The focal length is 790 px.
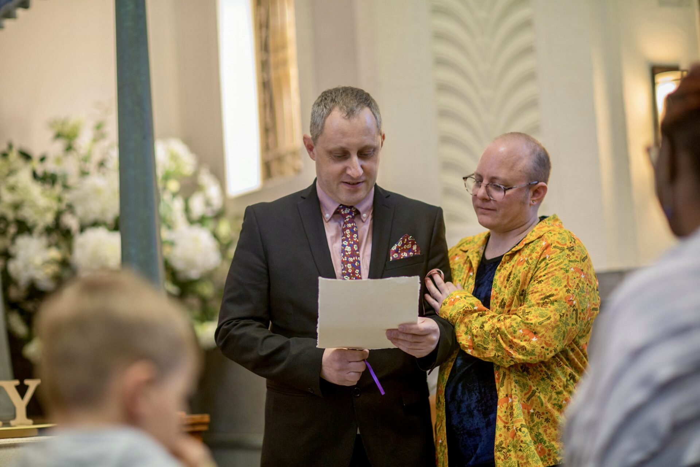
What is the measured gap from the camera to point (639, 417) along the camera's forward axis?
3.72ft

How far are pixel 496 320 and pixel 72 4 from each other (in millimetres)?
4958

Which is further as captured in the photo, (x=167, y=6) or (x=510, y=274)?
(x=167, y=6)

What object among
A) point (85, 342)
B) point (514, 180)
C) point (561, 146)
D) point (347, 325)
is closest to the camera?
point (85, 342)

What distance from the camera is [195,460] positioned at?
4.04ft

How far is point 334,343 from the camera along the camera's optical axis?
2.18 meters

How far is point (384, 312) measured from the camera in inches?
84.6

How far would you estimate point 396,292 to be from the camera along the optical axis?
2.12 meters

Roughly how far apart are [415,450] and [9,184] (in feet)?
10.6

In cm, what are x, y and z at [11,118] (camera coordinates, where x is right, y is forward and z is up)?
(-246, 574, 83)

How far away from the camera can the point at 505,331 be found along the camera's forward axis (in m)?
2.28

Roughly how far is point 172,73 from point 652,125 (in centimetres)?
382

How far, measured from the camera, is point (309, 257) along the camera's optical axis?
2553 millimetres

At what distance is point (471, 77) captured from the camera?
4.58m

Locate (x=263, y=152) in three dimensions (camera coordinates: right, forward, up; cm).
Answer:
(-64, 580, 60)

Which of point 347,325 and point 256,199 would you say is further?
point 256,199

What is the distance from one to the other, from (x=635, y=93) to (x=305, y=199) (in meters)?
2.71

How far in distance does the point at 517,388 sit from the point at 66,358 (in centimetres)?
154

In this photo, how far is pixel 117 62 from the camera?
230 centimetres

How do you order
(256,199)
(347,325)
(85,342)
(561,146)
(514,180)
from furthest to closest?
(256,199)
(561,146)
(514,180)
(347,325)
(85,342)

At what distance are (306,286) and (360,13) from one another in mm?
2376

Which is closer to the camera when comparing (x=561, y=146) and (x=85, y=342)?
(x=85, y=342)

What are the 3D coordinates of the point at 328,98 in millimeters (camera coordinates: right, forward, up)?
(-70, 2582, 441)
